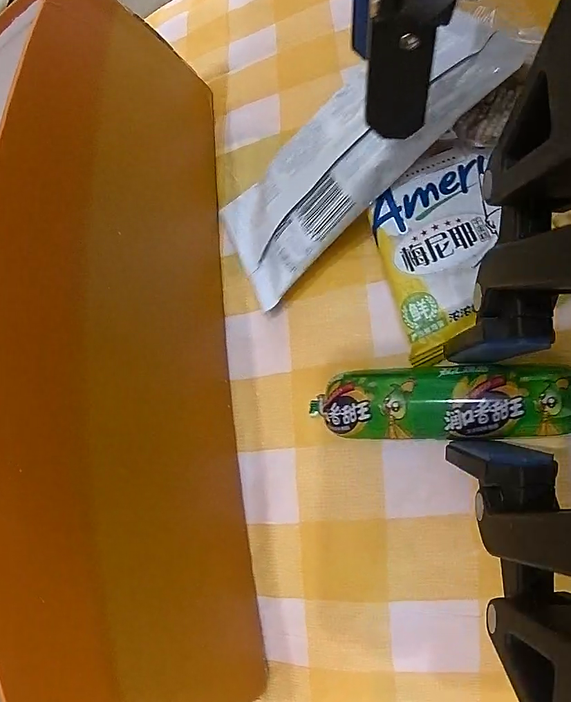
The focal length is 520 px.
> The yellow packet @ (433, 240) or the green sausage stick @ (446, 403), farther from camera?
yellow packet
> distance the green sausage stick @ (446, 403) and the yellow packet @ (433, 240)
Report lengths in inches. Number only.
2.3
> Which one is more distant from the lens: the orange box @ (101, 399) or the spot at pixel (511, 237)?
orange box @ (101, 399)
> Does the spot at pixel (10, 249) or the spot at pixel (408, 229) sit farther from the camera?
spot at pixel (408, 229)
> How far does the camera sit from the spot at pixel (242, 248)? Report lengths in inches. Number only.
8.5
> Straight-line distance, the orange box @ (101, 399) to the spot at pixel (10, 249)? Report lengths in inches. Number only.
2.0
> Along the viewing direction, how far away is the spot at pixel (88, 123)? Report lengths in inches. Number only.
6.3
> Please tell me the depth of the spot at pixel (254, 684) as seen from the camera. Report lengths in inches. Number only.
6.4
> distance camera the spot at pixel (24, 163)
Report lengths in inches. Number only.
5.2
